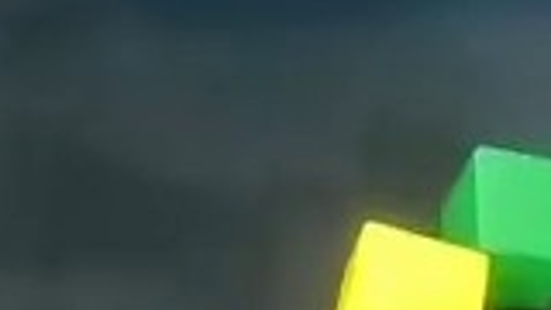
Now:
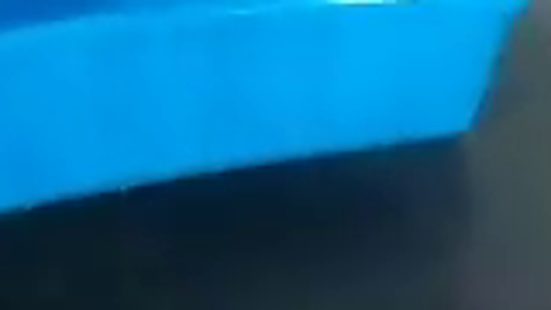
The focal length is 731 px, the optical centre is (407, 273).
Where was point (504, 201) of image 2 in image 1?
out of view
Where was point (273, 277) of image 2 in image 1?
[446, 22]
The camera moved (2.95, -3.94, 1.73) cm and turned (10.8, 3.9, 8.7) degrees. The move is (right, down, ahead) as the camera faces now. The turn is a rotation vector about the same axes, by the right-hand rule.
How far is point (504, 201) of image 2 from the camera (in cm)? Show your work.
Match in image 1: out of view, so can't triangulate
Depth ≈ 27.1 cm
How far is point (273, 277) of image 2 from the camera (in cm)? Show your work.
Match in image 1: (446, 22)
Lens distortion: too large to triangulate
Depth ≈ 22.7 cm
